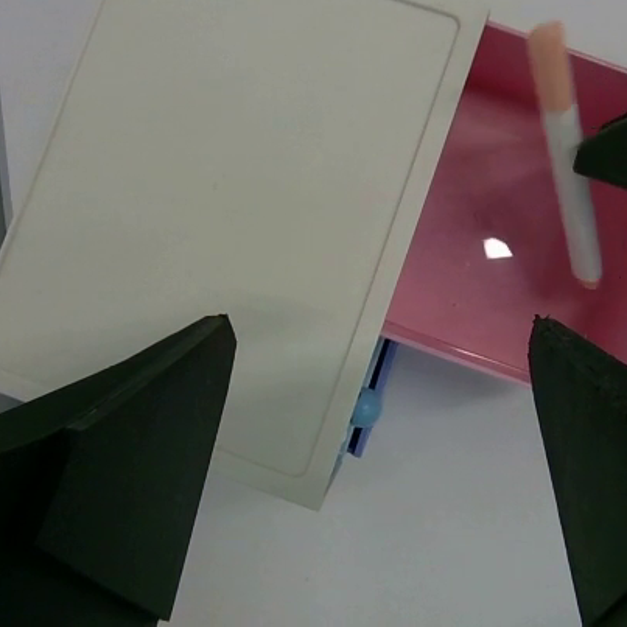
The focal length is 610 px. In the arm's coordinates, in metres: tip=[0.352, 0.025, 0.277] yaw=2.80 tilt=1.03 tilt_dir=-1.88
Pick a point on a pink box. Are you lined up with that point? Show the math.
Pink box: at (467, 301)
Going straight down, the gripper lands at: (402, 339)
Error right in the image ≈ 0.031 m
Error up in the image ≈ 0.021 m
Image right, in the arm's axes = (cos(yaw), sin(yaw)) = (cos(2.80), sin(2.80)) = (-0.942, 0.335)
Image up, in the arm's axes = (-sin(yaw), cos(yaw)) = (-0.335, -0.942)
Move = error right · image right + error up · image up = 0.031 · (-0.942, 0.335) + 0.021 · (-0.335, -0.942) = (-0.036, -0.009) m
Goal = tip + move = (0.352, 0.025) + (-0.036, -0.009) = (0.316, 0.016) m
Distance to move = √((-0.036)² + (-0.009)²) = 0.037 m
Lined up (within 0.02 m)? 0.037 ≥ 0.02, so no
